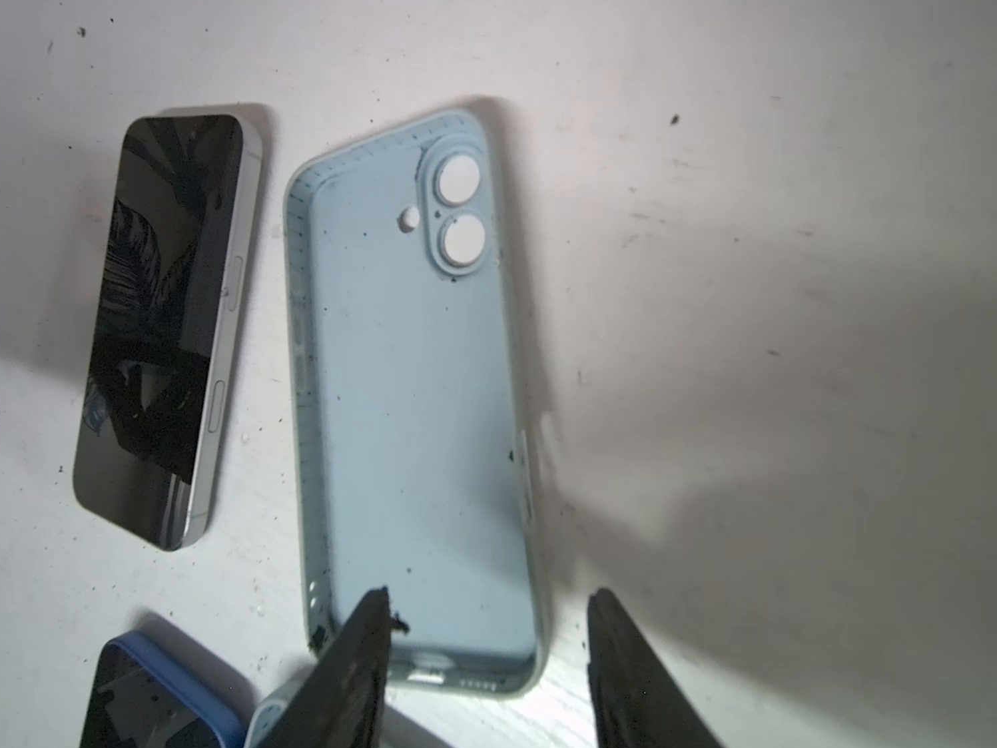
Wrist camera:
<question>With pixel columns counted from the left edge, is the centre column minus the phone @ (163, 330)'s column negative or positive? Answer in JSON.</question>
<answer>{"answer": "positive"}</answer>
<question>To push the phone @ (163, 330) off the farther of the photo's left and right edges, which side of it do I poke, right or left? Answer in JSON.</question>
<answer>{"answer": "left"}</answer>
